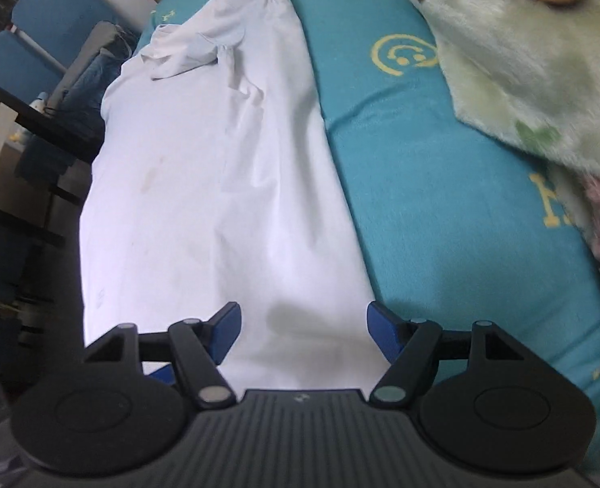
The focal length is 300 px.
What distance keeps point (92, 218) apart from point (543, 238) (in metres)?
0.533

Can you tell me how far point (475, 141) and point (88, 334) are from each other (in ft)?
1.564

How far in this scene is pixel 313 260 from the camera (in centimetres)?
20.6

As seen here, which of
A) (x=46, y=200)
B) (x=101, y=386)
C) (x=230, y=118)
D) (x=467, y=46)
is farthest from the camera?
(x=46, y=200)

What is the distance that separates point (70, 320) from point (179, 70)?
128.3 cm

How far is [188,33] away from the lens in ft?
1.251

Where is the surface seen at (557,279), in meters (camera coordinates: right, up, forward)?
(0.181, -0.027, 0.152)

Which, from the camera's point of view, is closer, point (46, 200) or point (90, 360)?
point (90, 360)

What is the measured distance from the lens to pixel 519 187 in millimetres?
177

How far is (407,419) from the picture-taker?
0.160 feet

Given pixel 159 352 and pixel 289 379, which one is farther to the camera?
pixel 289 379

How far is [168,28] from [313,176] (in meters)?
0.501

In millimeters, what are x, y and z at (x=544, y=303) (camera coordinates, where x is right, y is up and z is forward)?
(166, -42, 152)

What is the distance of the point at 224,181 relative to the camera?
0.260 m

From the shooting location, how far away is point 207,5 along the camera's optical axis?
0.377m

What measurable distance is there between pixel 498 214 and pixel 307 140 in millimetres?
158

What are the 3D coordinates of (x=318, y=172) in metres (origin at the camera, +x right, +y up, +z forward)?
(0.014, 0.054, 0.222)

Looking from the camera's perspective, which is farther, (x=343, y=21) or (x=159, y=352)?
(x=343, y=21)

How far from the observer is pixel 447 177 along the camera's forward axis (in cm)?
19.7

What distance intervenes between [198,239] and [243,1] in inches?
14.16

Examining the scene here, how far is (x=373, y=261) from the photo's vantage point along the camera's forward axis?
0.201m

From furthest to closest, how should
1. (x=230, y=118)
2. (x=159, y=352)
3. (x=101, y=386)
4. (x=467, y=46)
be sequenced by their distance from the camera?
(x=230, y=118)
(x=467, y=46)
(x=159, y=352)
(x=101, y=386)

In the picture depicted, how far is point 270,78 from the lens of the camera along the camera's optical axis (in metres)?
0.282
